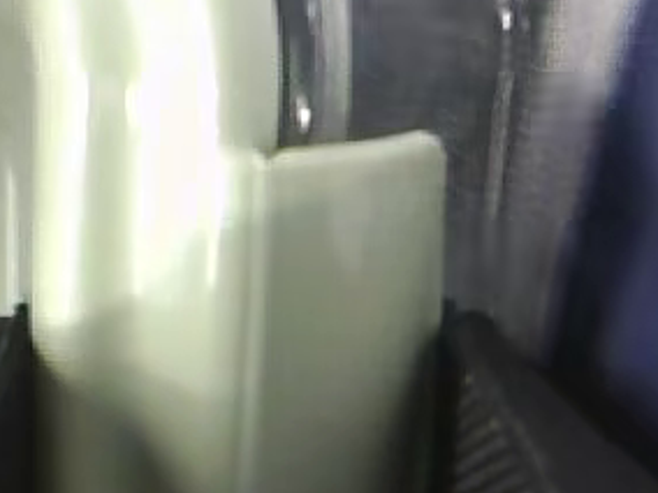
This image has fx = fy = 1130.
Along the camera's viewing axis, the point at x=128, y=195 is 0.092 metres out.
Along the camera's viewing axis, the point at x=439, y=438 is 0.107 metres out.
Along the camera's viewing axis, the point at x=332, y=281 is 0.093 metres out.
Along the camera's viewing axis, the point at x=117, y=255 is 0.094 metres out.
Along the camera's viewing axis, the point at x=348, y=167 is 0.090 metres out.
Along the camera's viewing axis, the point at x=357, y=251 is 0.094 metres out.
